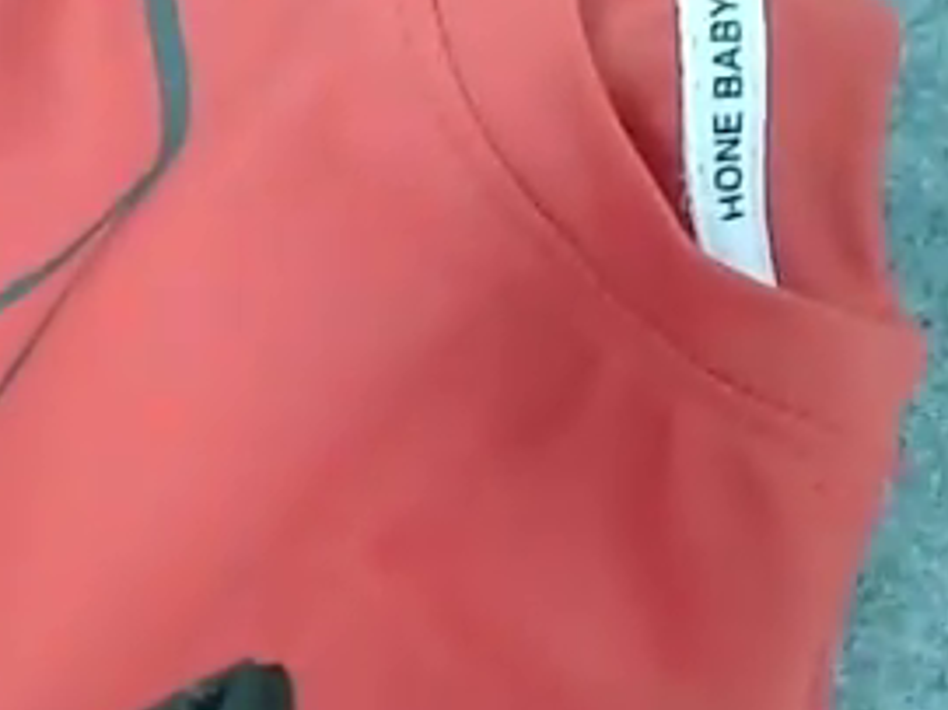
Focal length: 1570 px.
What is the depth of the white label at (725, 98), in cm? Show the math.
Physical span ≈ 1.1 cm
Endpoints: (679, 104), (766, 94)
Span in pixels = √((766 − 679)² + (104 − 94)²) = 88 px
Depth = focal length × physical span / span in pixels = 1570 × 1.1 / 88 = 19.6 cm
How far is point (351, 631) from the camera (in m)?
0.20
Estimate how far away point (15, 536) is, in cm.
19.6
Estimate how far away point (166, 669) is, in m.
0.20
